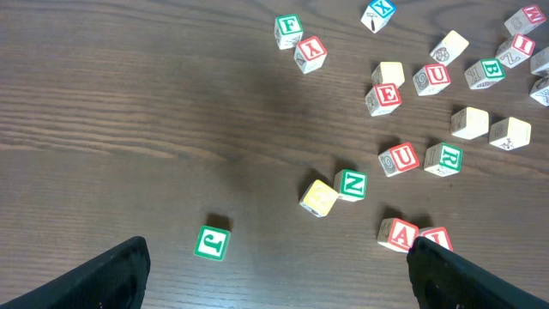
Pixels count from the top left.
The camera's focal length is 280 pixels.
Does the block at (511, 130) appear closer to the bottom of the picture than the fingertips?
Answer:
no
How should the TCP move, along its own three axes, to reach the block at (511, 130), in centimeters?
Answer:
right by 30.2, down by 5.5 and forward by 26.3
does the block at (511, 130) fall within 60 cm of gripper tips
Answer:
yes
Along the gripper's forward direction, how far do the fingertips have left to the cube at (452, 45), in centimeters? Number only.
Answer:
34.1
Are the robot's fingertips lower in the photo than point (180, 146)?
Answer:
yes
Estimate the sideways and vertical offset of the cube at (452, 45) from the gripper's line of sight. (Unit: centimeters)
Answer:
right by 24.4 and up by 4.0
